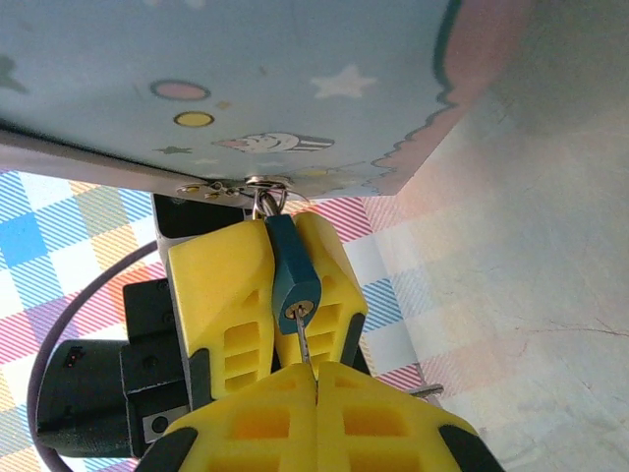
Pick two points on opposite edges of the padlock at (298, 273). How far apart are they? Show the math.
Physical size ≈ 1.1 cm
Edge pixels: (275, 275), (316, 272)
Size in the image = √((316 − 275)² + (275 − 272)²) = 41 px
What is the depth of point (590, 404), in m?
0.152
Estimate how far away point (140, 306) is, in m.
0.159
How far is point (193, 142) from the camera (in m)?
0.079
